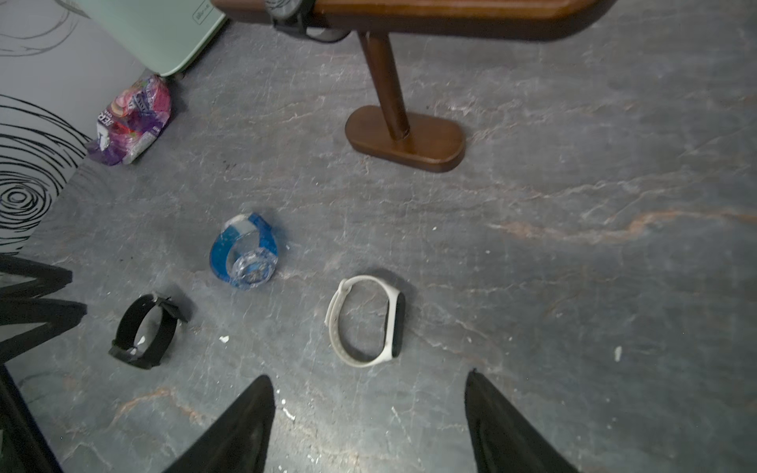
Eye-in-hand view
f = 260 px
Need to know: does aligning with the black watch seen at [288, 20] require a leftward move of the jaws?
Yes.
how far is the hand from the dark brown wooden stand seen at [416, 140] at the finger tips
209mm.
How far does the arm still need to advance before the fingertips are even with the black watch seen at [288, 20]?
126mm.
